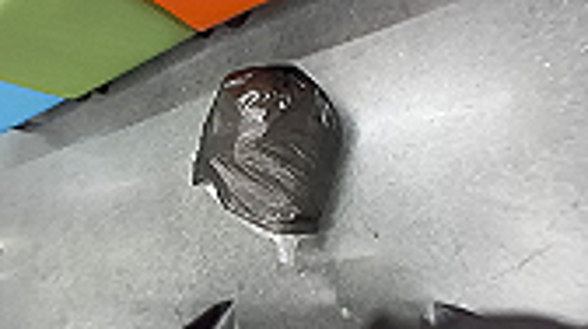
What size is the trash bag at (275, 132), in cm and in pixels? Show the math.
Real size ≈ 30.4 cm
Edge pixels: (247, 217), (297, 67)
Size in pixels = √((297 − 247)² + (217 − 67)²) = 158 px
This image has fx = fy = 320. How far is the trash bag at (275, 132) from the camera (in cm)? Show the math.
Depth = focal length × real size ÷ size in pixels = 320 × 30.4 ÷ 158 = 61.6 cm
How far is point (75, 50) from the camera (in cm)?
84.7
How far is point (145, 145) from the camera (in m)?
1.050
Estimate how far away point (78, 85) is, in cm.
101.9
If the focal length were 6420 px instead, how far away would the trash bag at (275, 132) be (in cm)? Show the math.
Depth = focal length × real size ÷ size in pixels = 6420 × 30.4 ÷ 158 = 1235.2 cm
